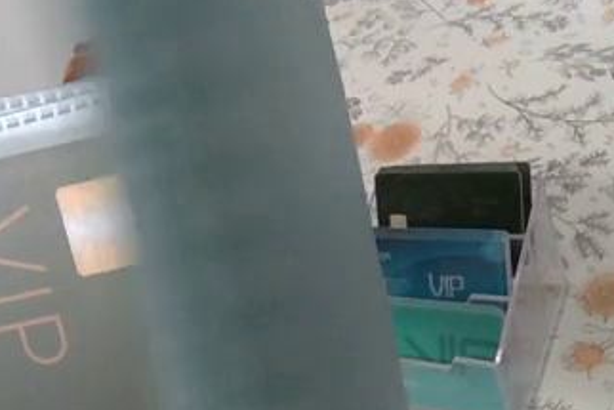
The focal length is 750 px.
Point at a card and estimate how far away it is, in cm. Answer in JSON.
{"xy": [456, 266], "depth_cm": 38.7}
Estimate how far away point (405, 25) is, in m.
0.647
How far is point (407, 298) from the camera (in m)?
0.395
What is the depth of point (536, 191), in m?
0.379
